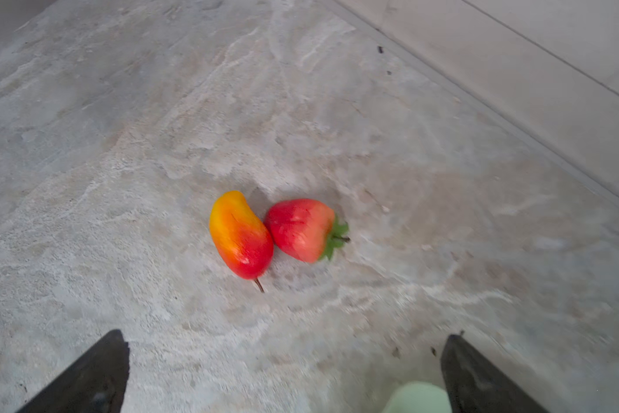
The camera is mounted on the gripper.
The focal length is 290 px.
(1) Along the gripper's pointing direction, would the red fruit near [307, 232] lie beyond a 10 centimeters advance? Write 1 for yes and 0 for no.
Solution: 1
(2) How much lateral travel brings the tool tip in line with the red fruit near [307, 232]?
Solution: 1.5 centimeters to the right
